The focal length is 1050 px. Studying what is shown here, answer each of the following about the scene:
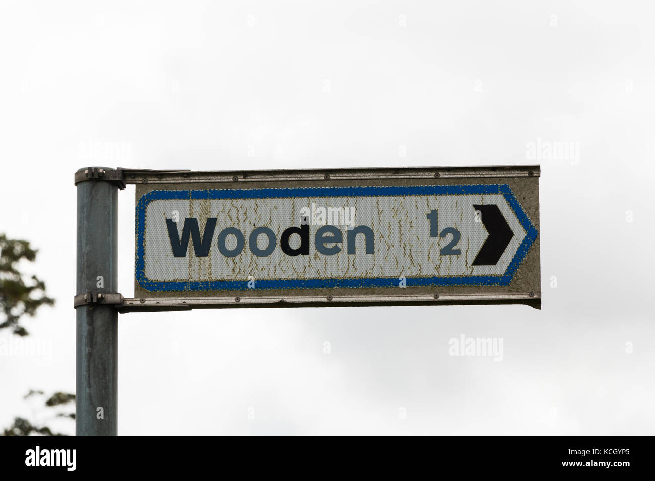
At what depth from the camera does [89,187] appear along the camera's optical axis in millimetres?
8008

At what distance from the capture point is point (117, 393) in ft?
26.0

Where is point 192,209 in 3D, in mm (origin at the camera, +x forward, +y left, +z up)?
(8180, 1052, 241)

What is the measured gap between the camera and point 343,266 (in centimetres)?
803

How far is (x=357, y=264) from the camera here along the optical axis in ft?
26.3

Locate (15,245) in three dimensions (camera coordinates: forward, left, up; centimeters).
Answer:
(1880, 557, -9)

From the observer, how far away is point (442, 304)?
7.98 m

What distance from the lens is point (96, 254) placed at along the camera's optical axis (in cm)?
794

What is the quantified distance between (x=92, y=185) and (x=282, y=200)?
57.4 inches

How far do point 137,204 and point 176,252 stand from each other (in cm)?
49

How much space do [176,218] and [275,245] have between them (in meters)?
0.81

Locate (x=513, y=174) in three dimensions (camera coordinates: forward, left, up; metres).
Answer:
(8.07, -1.42, 0.50)

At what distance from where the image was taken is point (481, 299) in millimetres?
7934

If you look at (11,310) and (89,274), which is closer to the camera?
(89,274)

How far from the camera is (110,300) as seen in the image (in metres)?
7.93

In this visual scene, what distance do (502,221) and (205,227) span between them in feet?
7.49

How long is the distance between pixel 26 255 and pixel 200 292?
11.5 metres

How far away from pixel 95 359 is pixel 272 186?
6.17ft

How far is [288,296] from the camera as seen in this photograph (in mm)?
7984

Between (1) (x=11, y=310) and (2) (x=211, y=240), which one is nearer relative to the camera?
(2) (x=211, y=240)
